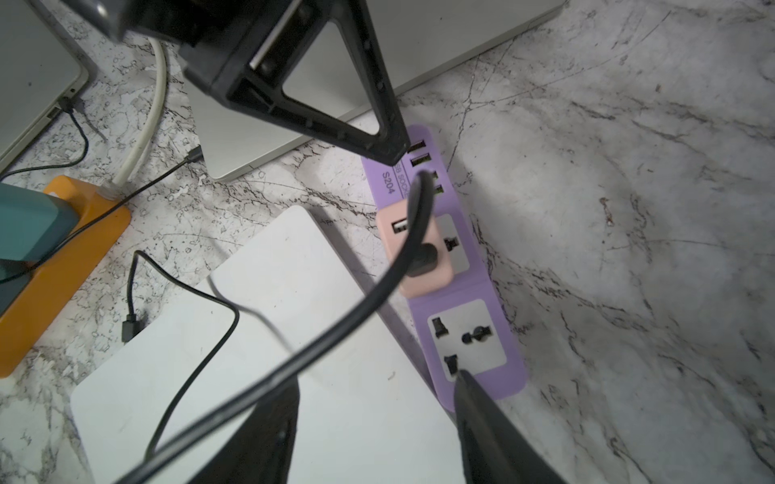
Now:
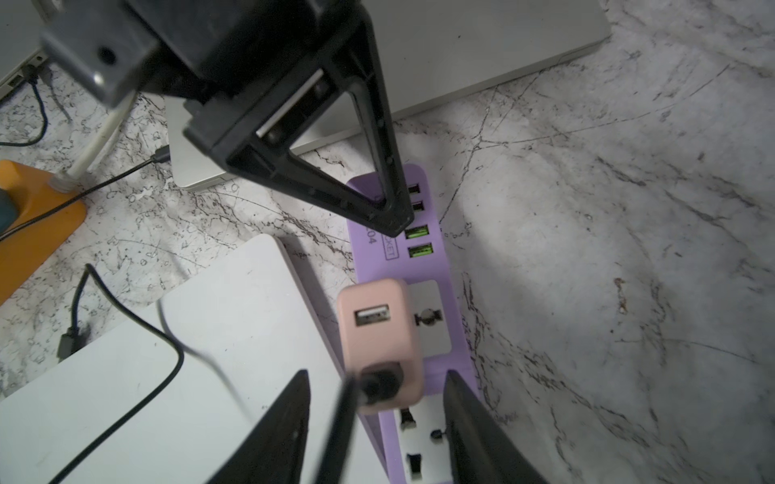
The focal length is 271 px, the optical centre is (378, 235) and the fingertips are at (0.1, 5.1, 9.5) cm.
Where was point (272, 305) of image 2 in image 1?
[310, 263]
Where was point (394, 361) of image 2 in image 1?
[428, 243]
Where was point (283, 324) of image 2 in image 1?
[321, 277]
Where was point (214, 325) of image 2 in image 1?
[261, 287]
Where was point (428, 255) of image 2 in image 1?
[439, 194]
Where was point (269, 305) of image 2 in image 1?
[307, 263]
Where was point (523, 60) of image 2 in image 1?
[497, 29]
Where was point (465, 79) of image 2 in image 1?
[450, 52]
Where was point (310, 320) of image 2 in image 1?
[345, 271]
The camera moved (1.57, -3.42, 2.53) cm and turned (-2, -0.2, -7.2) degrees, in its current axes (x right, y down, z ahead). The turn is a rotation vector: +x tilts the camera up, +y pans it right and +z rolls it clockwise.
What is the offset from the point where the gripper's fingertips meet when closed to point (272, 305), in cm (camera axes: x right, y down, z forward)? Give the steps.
In image 1: (310, 263)
Lens distortion: small
Corrected for the turn = (310, 263) rotated by (2, 0.2, 7.2) degrees = (309, 245)
Disparity in y = 245 - 305 = -60 px
Pixels from centre = 245 - 235 = 10 px
Depth = (focal length * move down - pixels from centre * move ahead) / disparity = (271 * (-3.42) - 10 * 2.53) / (-60) = (-926.82 - 25.3) / (-60) = -952.12 / (-60) = 15.9 cm
Right of the camera ~ -6.2 cm
Down from the camera ~ 3.8 cm
From the fingertips = (right, down, depth) - fingertips = (-6.2, 3.8, 15.9) - (0.1, 5.1, 9.5) = (-6.3, -1.3, 6.4) cm
Between the fingers? no
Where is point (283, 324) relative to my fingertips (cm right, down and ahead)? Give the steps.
In image 1: (321, 277)
Lens distortion: small
Corrected for the turn = (321, 277) rotated by (2, 0.2, 7.2) degrees = (318, 260)
Disparity in y = 260 - 324 = -64 px
Pixels from centre = 260 - 235 = 25 px
Depth = (focal length * move down - pixels from centre * move ahead) / disparity = (271 * (-3.42) - 25 * 2.53) / (-64) = (-926.82 - 63.25) / (-64) = -990.07 / (-64) = 15.5 cm
Right of the camera ~ -5.4 cm
Down from the camera ~ 4.7 cm
From the fingertips = (right, down, depth) - fingertips = (-5.4, 4.7, 15.5) - (0.1, 5.1, 9.5) = (-5.5, -0.4, 6.0) cm
Between the fingers? no
